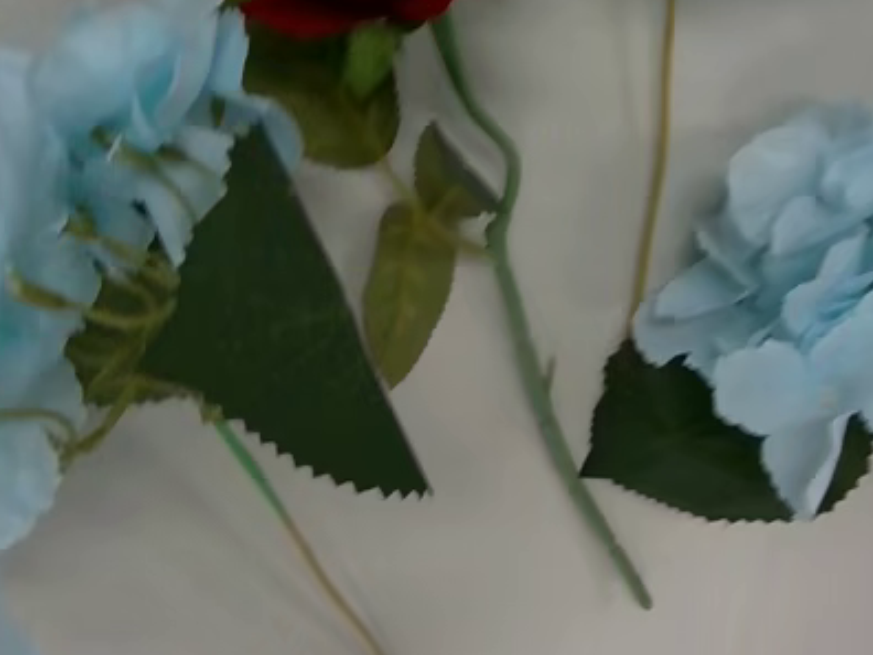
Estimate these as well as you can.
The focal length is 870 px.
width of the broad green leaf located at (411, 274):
0.026 metres
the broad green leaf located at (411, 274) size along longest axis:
0.055 metres
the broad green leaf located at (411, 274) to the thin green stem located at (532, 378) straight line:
0.061 metres
